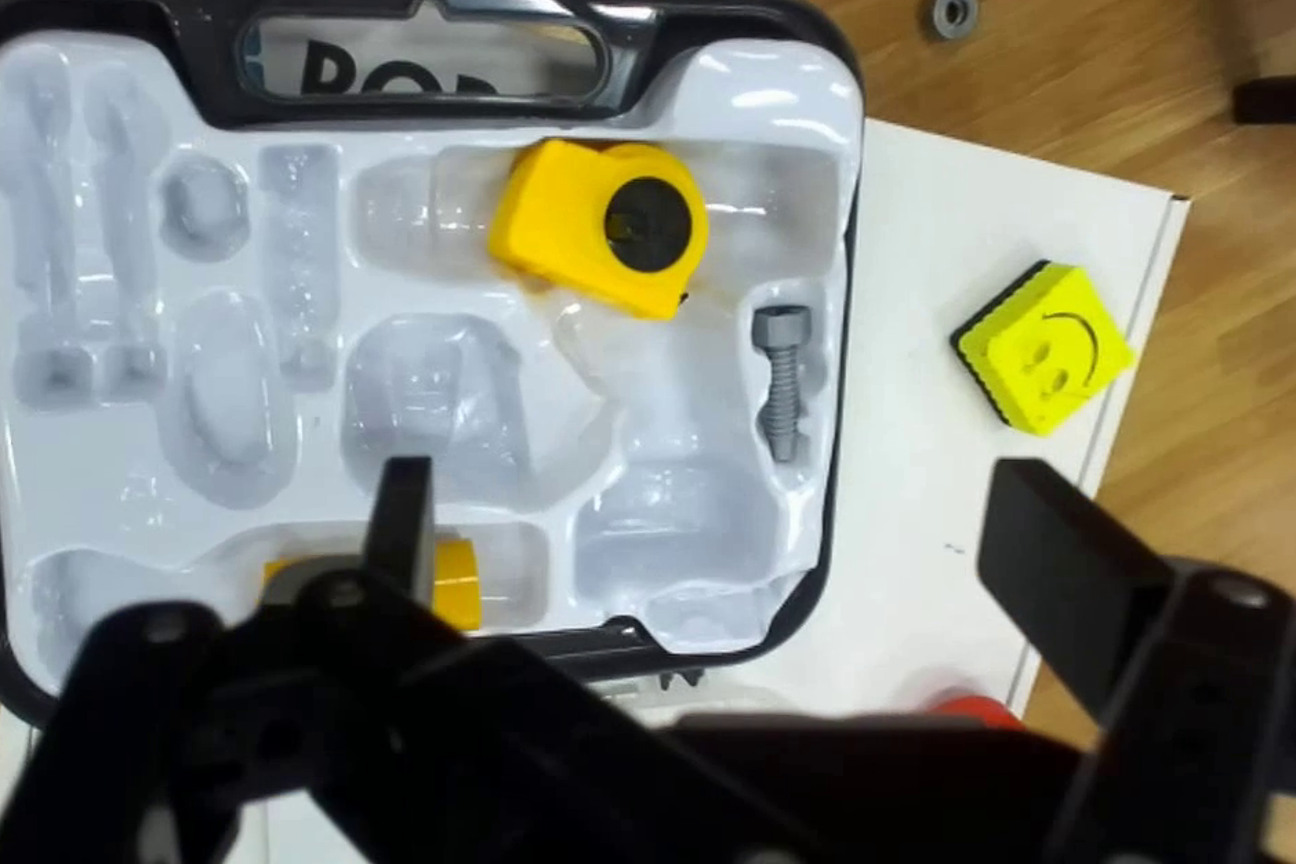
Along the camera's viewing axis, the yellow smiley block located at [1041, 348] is 39.0 cm out.
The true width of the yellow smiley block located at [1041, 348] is 5.4 cm.
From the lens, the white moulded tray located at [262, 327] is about 31.3 cm away.
